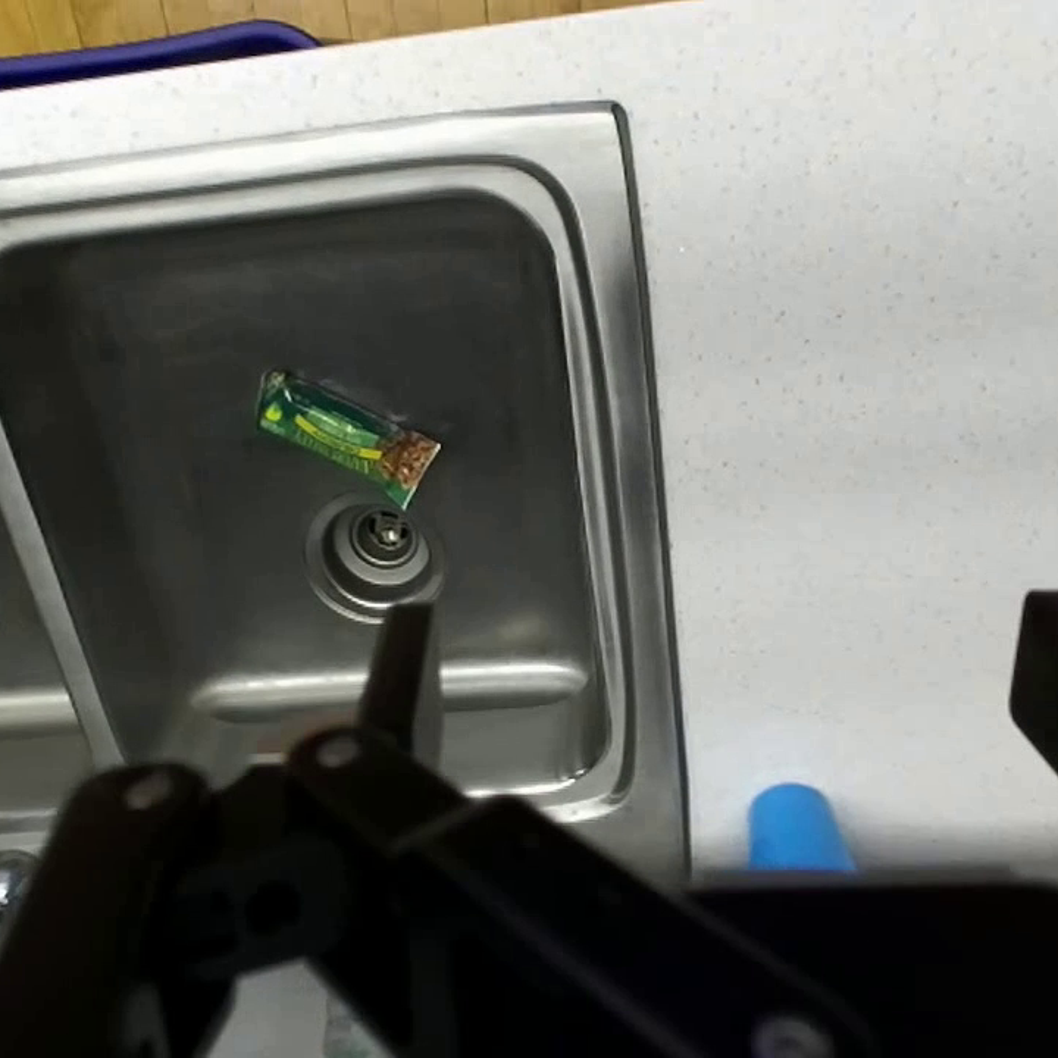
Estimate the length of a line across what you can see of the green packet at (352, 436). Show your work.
Physical size ≈ 13.3 cm
Edge pixels: (262, 386), (422, 476)
Size in the image = √((422 − 262)² + (476 − 386)²) = 184 px
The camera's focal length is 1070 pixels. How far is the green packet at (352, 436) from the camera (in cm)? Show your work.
Distance from the camera = focal length × physical size ÷ size in the image = 1070 × 13.3 ÷ 184 = 77.3 cm
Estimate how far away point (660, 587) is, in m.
0.683
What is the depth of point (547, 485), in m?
0.801
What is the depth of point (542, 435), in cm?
78.3
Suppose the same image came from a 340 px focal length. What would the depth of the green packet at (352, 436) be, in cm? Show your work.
Distance from the camera = focal length × physical size ÷ size in the image = 340 × 13.3 ÷ 184 = 24.6 cm
